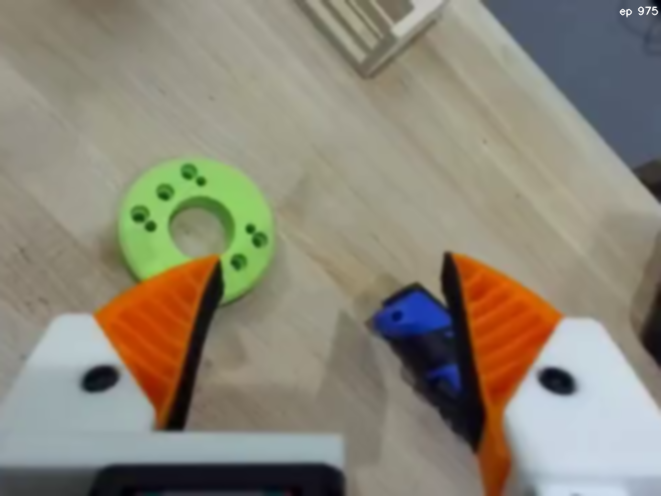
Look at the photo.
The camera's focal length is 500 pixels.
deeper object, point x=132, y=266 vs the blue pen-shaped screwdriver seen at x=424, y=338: blue pen-shaped screwdriver seen at x=424, y=338
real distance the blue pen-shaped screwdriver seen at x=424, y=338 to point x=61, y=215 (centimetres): 22.5
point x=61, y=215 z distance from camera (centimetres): 27.4
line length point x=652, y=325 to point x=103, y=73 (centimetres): 47.8
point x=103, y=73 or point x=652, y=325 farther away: point x=652, y=325
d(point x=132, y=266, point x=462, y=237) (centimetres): 24.4
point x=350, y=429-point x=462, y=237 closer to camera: point x=350, y=429
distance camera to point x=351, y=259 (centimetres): 34.7
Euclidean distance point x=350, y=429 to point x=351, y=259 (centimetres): 11.0
